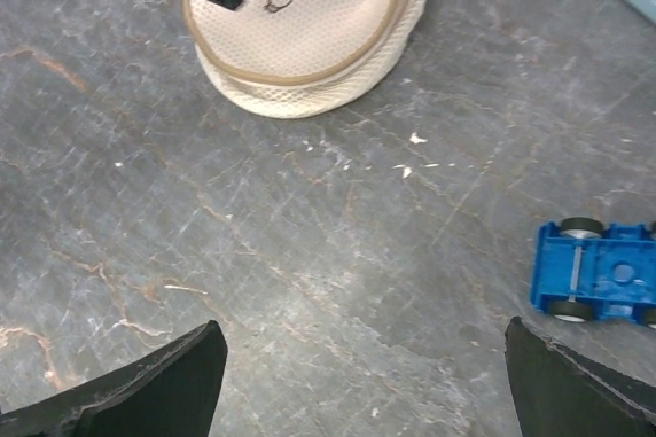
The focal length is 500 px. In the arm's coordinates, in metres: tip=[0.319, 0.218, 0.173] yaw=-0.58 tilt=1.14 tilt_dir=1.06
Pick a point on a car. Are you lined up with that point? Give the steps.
Car: at (640, 272)
Going straight down, the gripper lands at: (406, 367)
Gap right in the picture: about 0.131 m
Gap up in the picture: about 0.048 m
Picture right, in the arm's axes = (cos(yaw), sin(yaw)) = (cos(-0.58), sin(-0.58)) = (0.836, -0.548)
Picture up, in the arm's axes = (-sin(yaw), cos(yaw)) = (0.548, 0.836)
Move = gap right * picture right + gap up * picture up = 0.131 * (0.836, -0.548) + 0.048 * (0.548, 0.836) = (0.136, -0.032) m
New position = tip + move = (0.319, 0.218) + (0.136, -0.032) = (0.455, 0.186) m
Length of the move = sqrt(0.136^2 + (-0.032)^2) = 0.140 m
Lined up (within 0.02 m)? 0.140 >= 0.02, so no
